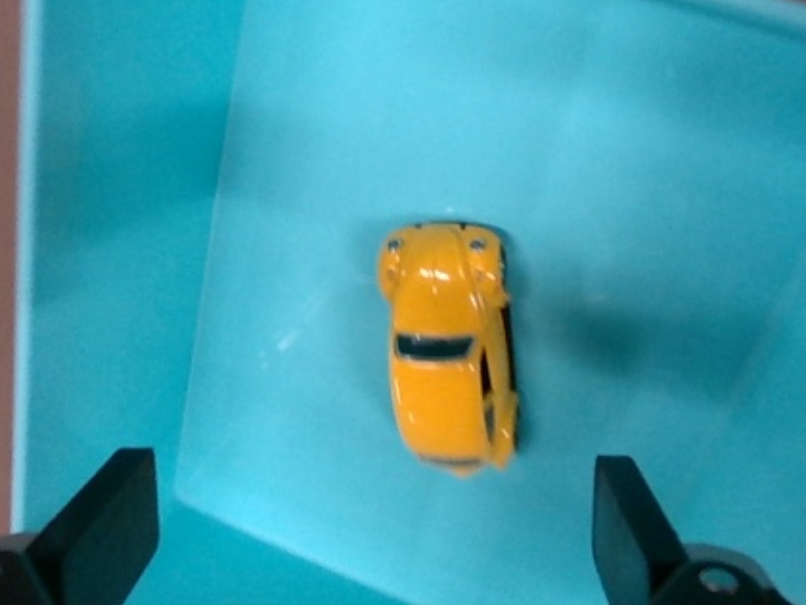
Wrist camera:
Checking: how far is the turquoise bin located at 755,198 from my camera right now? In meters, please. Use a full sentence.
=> Along the camera's viewing axis, the turquoise bin located at 755,198 is 0.249 meters out.
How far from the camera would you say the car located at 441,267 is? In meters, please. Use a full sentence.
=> The car located at 441,267 lies at roughly 0.271 meters from the camera.
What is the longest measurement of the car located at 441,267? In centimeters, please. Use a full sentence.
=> At its longest, the car located at 441,267 measures roughly 9.9 centimeters.
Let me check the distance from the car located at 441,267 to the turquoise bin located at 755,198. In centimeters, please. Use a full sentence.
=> The estimated distance from the turquoise bin located at 755,198 to the car located at 441,267 is 11.0 centimeters.
